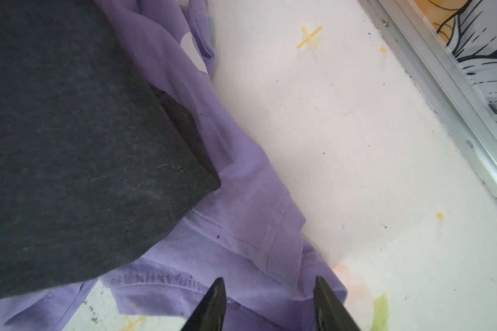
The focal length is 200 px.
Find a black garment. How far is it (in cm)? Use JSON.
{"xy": [98, 176], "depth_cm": 8.1}
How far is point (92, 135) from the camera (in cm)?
7.5
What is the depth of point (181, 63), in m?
0.119
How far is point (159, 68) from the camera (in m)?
0.118
